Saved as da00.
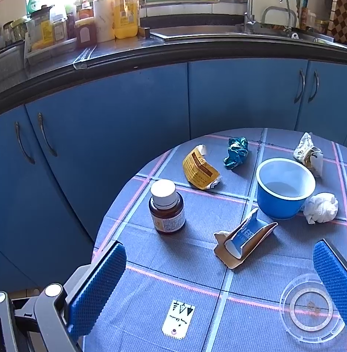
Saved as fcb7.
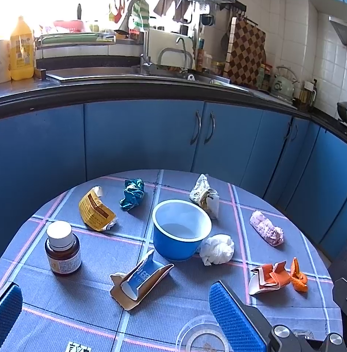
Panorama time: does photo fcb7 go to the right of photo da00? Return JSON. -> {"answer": "yes"}
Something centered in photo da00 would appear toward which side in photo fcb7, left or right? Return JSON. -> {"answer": "left"}
